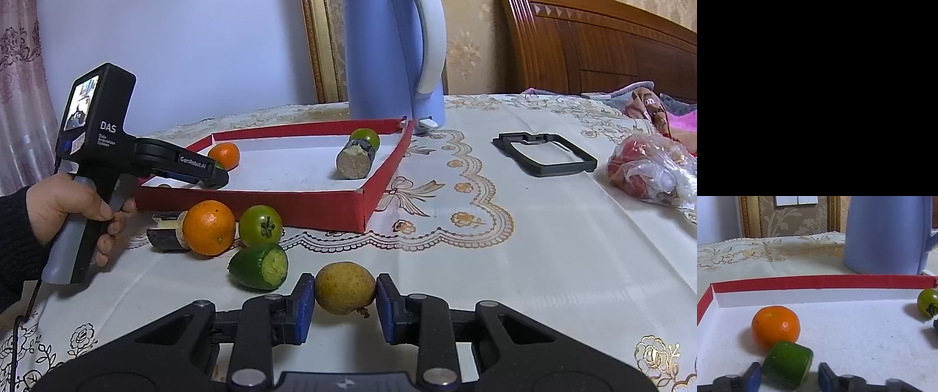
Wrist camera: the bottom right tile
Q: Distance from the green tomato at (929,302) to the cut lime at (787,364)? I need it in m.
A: 0.183 m.
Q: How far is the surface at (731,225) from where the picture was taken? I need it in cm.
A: 77.6 cm.
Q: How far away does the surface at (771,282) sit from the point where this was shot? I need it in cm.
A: 24.8 cm.
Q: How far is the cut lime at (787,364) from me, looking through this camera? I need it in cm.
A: 14.4 cm.
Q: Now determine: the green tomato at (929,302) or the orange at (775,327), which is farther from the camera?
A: The green tomato.
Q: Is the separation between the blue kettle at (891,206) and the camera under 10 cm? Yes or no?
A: No.
